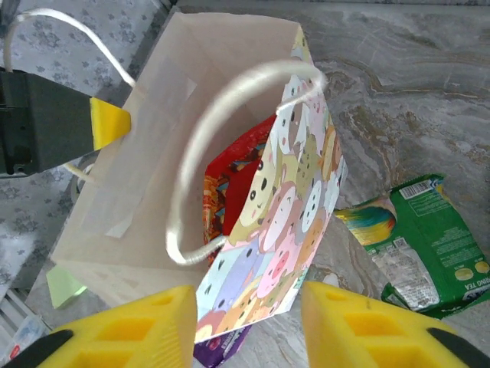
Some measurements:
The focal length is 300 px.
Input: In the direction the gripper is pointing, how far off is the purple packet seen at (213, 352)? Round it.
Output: About 18 cm.
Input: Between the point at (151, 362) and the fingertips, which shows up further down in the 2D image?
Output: The point at (151, 362).
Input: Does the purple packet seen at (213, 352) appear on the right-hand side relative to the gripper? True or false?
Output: False.
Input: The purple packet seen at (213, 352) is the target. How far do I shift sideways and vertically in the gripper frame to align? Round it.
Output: Left 4 cm, then down 28 cm.
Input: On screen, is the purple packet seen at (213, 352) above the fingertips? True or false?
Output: False.
